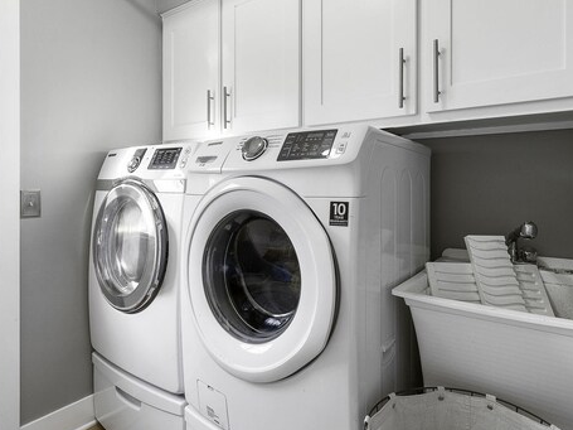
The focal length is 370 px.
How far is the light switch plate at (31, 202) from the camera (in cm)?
173.7
